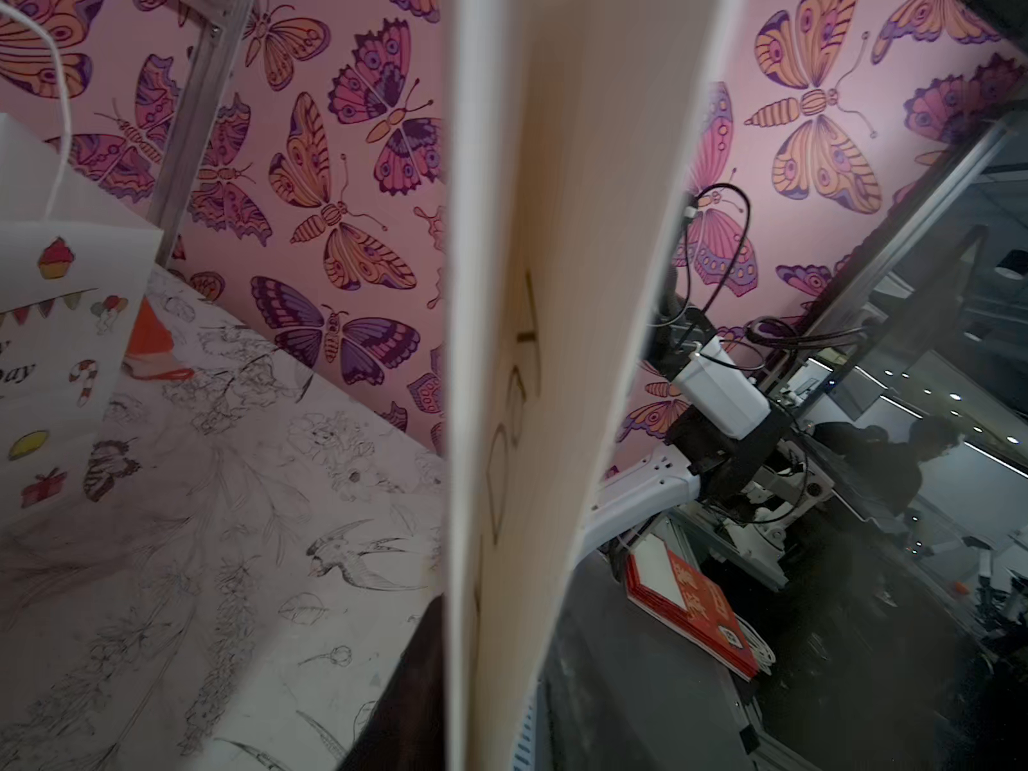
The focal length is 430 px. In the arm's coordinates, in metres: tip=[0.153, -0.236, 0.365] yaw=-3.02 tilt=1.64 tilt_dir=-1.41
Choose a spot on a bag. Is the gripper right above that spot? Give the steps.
Bag: at (24, 282)
Spot straight below the gripper: below the image
Offset right in the image ≈ -0.267 m
Offset up in the image ≈ 0.197 m
Image right, in the arm's axes = (cos(yaw), sin(yaw)) = (cos(-3.02), sin(-3.02)) = (-0.993, -0.121)
Image up, in the arm's axes = (-sin(yaw), cos(yaw)) = (0.121, -0.993)
Move = offset right × image right + offset up × image up = -0.267 × (-0.993, -0.121) + 0.197 × (0.121, -0.993) = (0.289, -0.163) m
New position = tip + move = (0.153, -0.236) + (0.289, -0.163) = (0.442, -0.399) m
Distance to move = √(0.289² + (-0.163)²) = 0.332 m
Lined up (within 0.02 m)? 0.332 ≥ 0.02, so no
